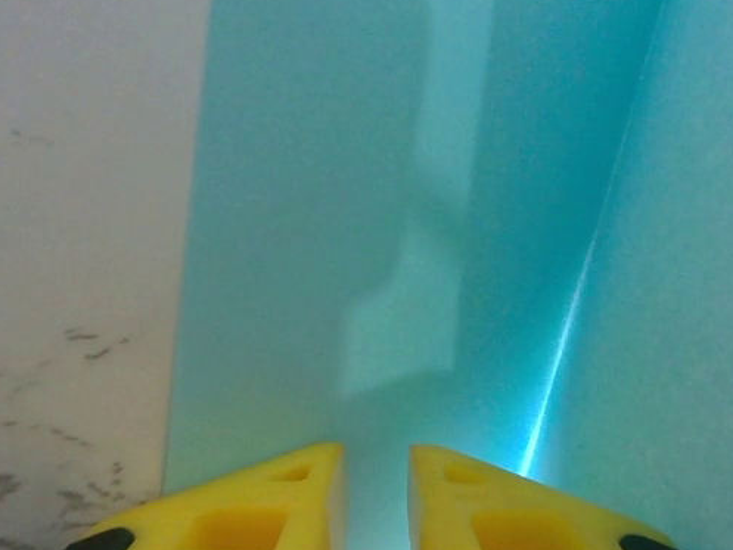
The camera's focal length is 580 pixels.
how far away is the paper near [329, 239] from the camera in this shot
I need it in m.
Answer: 0.075 meters
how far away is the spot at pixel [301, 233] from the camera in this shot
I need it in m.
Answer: 0.072 meters
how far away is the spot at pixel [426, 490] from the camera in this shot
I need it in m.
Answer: 0.072 meters
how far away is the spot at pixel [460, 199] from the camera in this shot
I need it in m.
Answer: 0.090 meters
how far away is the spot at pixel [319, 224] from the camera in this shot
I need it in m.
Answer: 0.073 meters
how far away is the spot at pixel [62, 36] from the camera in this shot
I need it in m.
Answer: 0.048 meters
